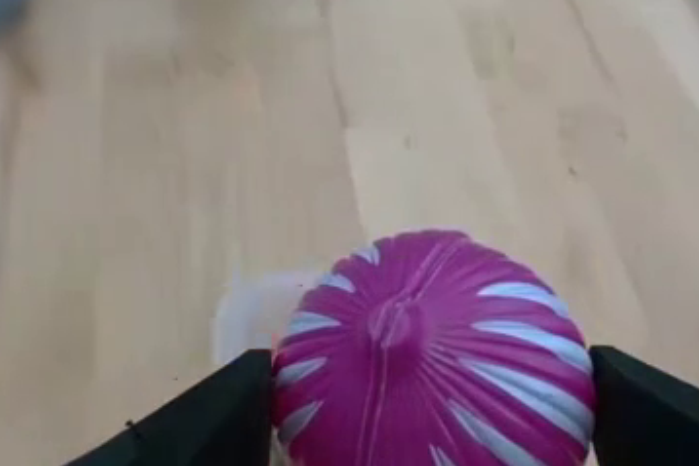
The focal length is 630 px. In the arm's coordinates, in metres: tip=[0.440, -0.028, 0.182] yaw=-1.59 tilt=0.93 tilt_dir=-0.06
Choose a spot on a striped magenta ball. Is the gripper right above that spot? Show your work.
Striped magenta ball: at (432, 394)
Going straight down, the gripper lands at: (428, 374)
Error right in the picture ≈ -0.002 m
Error up in the picture ≈ -0.011 m
Picture right, in the arm's axes = (cos(yaw), sin(yaw)) = (cos(-1.59), sin(-1.59)) = (-0.019, -1.000)
Picture up, in the arm's axes = (-sin(yaw), cos(yaw)) = (1.000, -0.019)
Move = error right · picture right + error up · picture up = -0.002 · (-0.019, -1.000) + (-0.011) · (1.000, -0.019) = (-0.011, 0.002) m
Target = tip + move = (0.440, -0.028) + (-0.011, 0.002) = (0.429, -0.026) m
Distance to move = √((-0.011)² + 0.002²) = 0.011 m
Lined up (within 0.02 m)? 0.011 < 0.02, so yes
